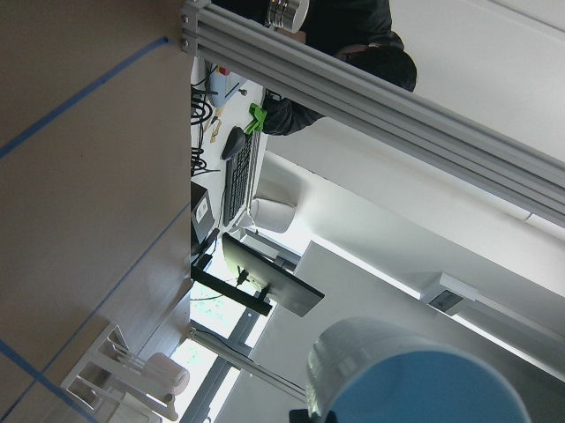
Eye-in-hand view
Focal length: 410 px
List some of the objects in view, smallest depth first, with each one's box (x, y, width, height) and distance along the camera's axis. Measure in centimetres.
- aluminium profile beam: [182, 0, 383, 227], 44.5 cm
- black box: [191, 182, 24, 68], 110.8 cm
- black computer mouse: [221, 127, 24, 33], 118.4 cm
- computer monitor: [222, 234, 102, 82], 119.4 cm
- green clamp: [244, 103, 23, 32], 129.3 cm
- black keyboard: [223, 135, 29, 91], 135.7 cm
- aluminium profile beam: [189, 329, 117, 74], 142.1 cm

